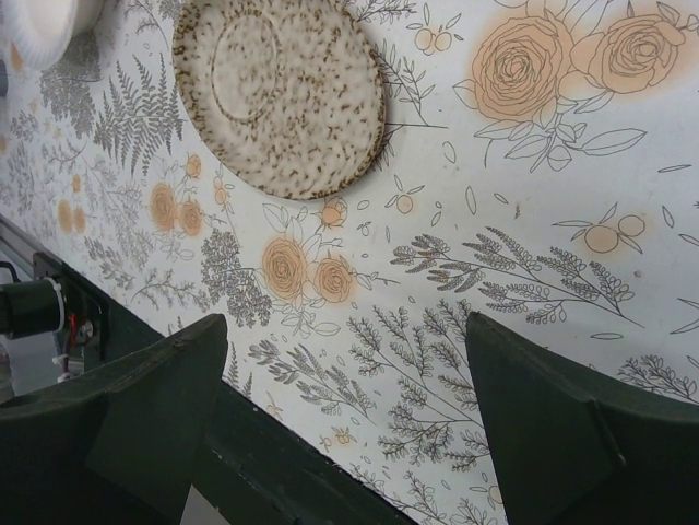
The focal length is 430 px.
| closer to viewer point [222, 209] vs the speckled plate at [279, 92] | the speckled plate at [279, 92] |
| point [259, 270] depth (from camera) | 291 mm |
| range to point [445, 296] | 209 mm |
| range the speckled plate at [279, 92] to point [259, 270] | 114 mm |
